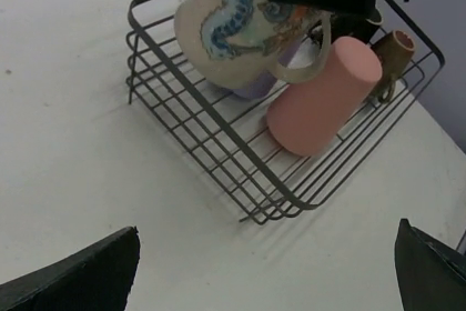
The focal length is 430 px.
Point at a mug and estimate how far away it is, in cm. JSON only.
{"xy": [307, 116], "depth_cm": 48.1}
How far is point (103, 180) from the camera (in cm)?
40.9
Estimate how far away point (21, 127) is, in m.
0.392
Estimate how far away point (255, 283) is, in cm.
44.2
